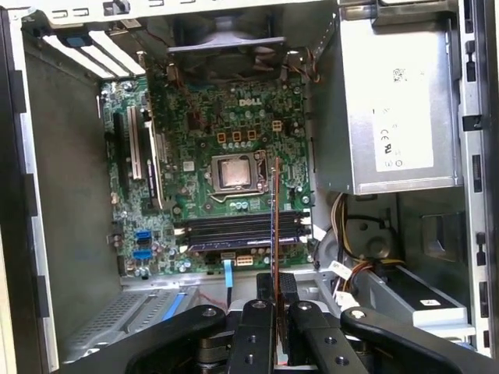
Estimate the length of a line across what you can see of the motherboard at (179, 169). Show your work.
Actual span ≈ 24.1 cm
Edges: (110, 173), (307, 162)
Span in pixels = √((307 - 110)² + (173 - 162)²) = 197 px
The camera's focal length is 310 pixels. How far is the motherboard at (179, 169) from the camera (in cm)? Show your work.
Depth = focal length · actual span / span in pixels = 310 · 24.1 / 197 = 37.9 cm
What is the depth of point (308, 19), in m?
0.244
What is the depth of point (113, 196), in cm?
37.5
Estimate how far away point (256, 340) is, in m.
0.088
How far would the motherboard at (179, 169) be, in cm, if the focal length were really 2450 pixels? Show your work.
Depth = focal length · actual span / span in pixels = 2450 · 24.1 / 197 = 299.7 cm
